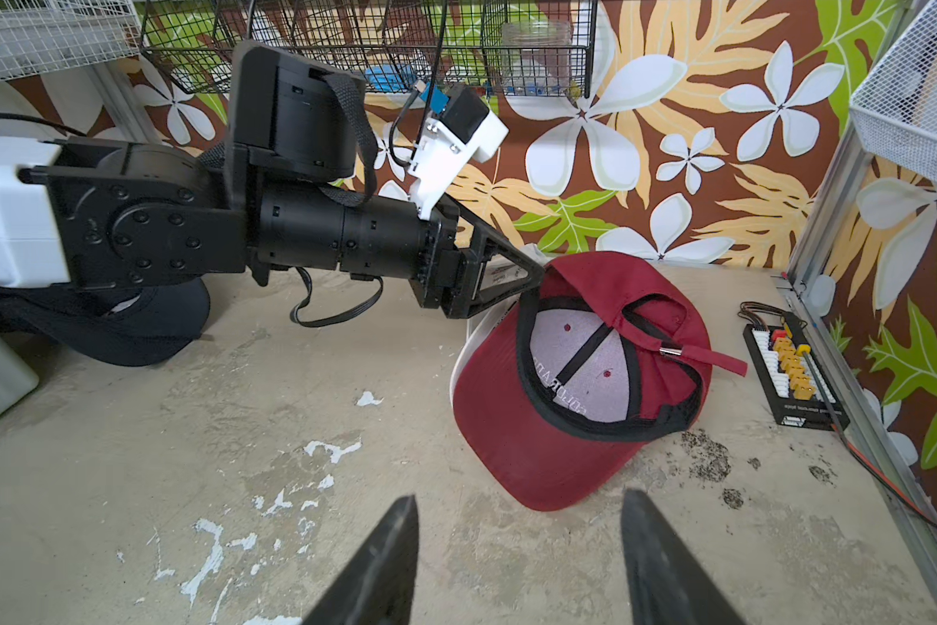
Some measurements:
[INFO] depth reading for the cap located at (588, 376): 462 mm
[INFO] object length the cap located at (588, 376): 254 mm
